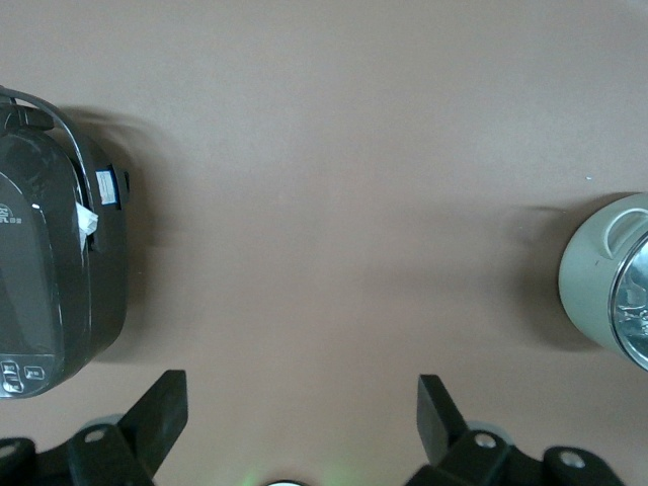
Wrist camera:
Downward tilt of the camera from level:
79°
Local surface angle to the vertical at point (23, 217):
89°
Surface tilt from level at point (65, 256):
62°
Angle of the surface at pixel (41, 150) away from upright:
33°
